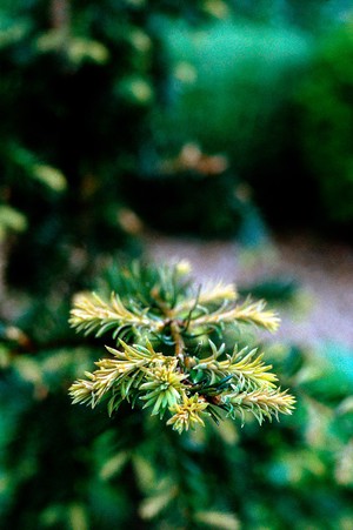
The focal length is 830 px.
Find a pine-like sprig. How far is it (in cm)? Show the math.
Pixel: (173, 353)
Endpoints: (72, 313), (293, 400)
Apparent span = √((293 − 72)² + (400 − 313)²) = 238 px
True span ≈ 14.0 cm
Depth = focal length × true span / apparent span = 830 × 14.0 / 238 = 48.8 cm
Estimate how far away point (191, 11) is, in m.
0.76
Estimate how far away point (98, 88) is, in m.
0.76
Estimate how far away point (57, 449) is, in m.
0.61
